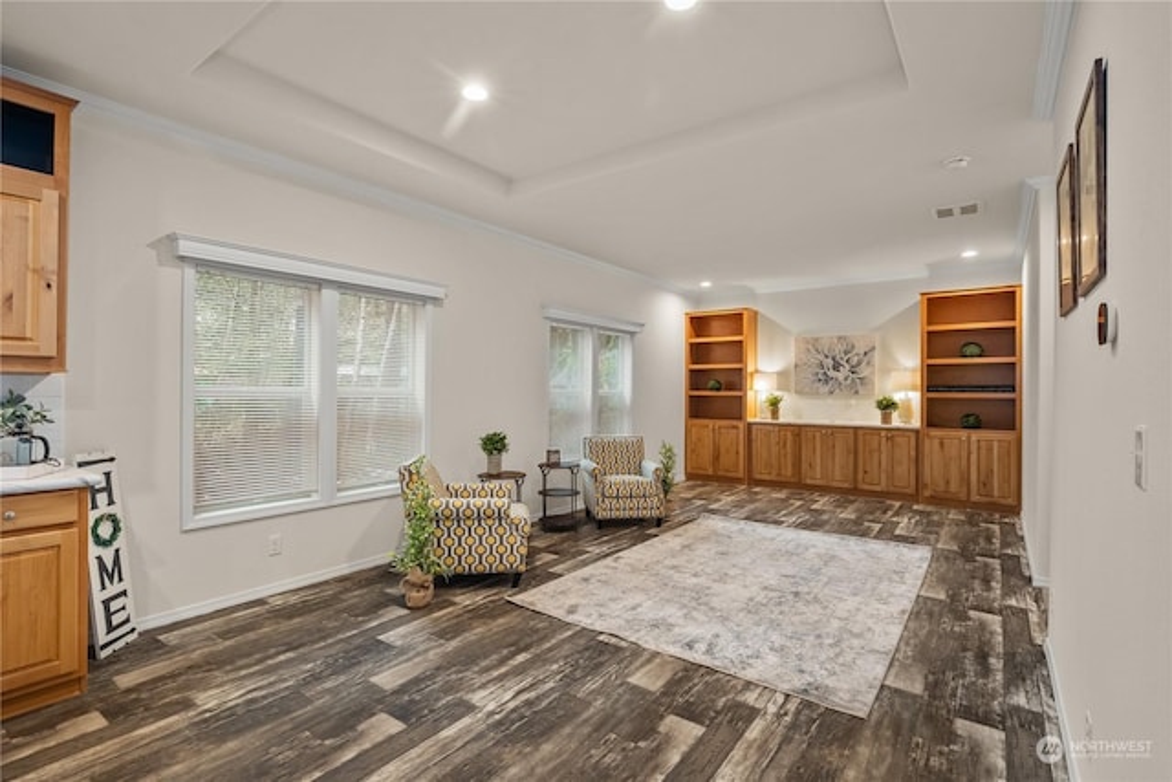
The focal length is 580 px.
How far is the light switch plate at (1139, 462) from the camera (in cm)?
117.5
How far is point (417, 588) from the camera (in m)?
3.469
